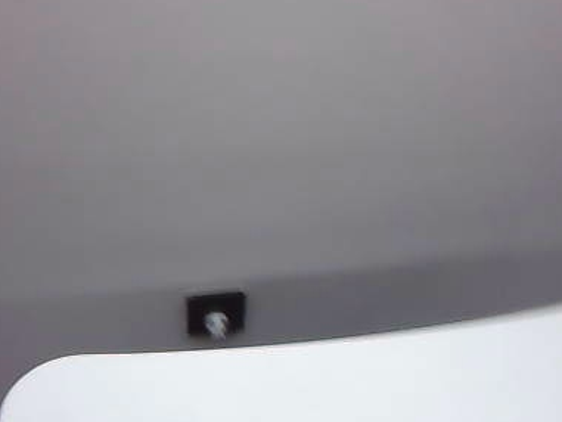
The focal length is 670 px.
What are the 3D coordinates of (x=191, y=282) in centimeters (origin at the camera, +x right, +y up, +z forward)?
(-12.9, -10.3, 96.0)

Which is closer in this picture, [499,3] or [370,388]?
[370,388]

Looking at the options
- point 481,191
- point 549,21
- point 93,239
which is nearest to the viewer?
point 549,21

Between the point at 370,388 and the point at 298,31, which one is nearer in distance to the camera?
the point at 370,388

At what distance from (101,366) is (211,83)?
0.368 meters

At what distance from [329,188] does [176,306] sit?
291 millimetres

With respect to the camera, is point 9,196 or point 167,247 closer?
point 9,196

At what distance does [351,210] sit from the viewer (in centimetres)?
93.1

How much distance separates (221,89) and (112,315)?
15.39 inches

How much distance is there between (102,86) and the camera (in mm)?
746

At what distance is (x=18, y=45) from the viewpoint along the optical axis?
70.2cm

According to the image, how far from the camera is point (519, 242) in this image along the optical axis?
1040 mm

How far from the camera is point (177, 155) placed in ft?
2.688

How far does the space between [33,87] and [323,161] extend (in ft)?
1.172

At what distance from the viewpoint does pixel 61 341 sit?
98.3 centimetres

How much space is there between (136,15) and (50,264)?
14.28 inches

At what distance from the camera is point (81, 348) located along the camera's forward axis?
100.2 cm

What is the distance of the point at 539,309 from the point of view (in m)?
1.160

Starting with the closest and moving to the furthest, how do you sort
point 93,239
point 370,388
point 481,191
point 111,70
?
1. point 370,388
2. point 111,70
3. point 93,239
4. point 481,191

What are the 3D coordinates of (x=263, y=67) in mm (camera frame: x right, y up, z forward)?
(-20, 164, 768)

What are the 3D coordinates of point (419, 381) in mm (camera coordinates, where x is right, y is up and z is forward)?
(111, -136, 531)

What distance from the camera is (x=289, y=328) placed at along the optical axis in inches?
41.87

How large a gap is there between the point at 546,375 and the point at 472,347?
0.061m
